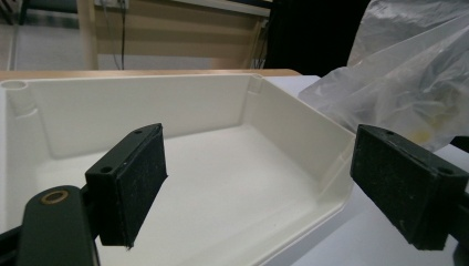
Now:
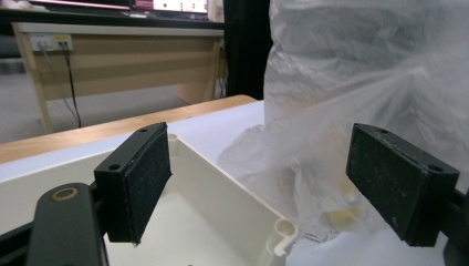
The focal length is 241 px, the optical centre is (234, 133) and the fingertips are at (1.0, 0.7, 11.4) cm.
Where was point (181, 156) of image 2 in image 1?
[263, 93]
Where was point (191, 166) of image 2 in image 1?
[271, 101]
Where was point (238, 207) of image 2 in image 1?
[314, 132]
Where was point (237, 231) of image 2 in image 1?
[308, 152]
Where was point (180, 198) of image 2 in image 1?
[252, 129]
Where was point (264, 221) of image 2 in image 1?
[339, 139]
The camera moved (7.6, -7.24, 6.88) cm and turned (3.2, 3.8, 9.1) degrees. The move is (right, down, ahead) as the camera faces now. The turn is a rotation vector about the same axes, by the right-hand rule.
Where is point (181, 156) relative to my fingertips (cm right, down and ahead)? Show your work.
In image 1: (263, 93)
Lens distortion: small
With the camera's turn undone = (263, 93) rotated by (-3.2, -3.8, -9.1) degrees = (241, 104)
Shift in x = 241 - 181 = 60 px
Pixels from centre = 241 - 234 = 7 px
Depth = (focal length * move right - pixels from centre * move ahead) / shift = (241 * 7.6 - 7 * 6.88) / 60 = (1831.6 - 48.16) / 60 = 1783.44 / 60 = 29.7 cm
Right of the camera = (x - centre x) * depth / focal length = (181 - 234) * 29.7 / 241 = -6.5 cm
Down from the camera = (y - centre y) * depth / focal length = (156 - 133) * 29.7 / 241 = 2.8 cm
From the fingertips = (right, down, depth) - fingertips = (-6.5, 2.8, 29.7) - (1.0, 0.7, 11.4) = (-7.5, 2.1, 18.3) cm
Is that point where the fingertips would close? no
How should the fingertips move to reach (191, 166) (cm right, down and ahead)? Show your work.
In image 1: (271, 101)
Lens distortion: small
With the camera's turn undone = (271, 101) rotated by (-3.2, -3.8, -9.1) degrees = (250, 111)
Shift in x = 250 - 191 = 59 px
Pixels from centre = 250 - 234 = 16 px
Depth = (focal length * move right - pixels from centre * move ahead) / shift = (241 * 7.6 - 16 * 6.88) / 59 = (1831.6 - 110.08) / 59 = 1721.52 / 59 = 29.2 cm
Right of the camera = (x - centre x) * depth / focal length = (191 - 234) * 29.2 / 241 = -5.2 cm
Down from the camera = (y - centre y) * depth / focal length = (166 - 133) * 29.2 / 241 = 4.0 cm
From the fingertips = (right, down, depth) - fingertips = (-5.2, 4.0, 29.2) - (1.0, 0.7, 11.4) = (-6.2, 3.3, 17.8) cm
Is that point where the fingertips would close? no
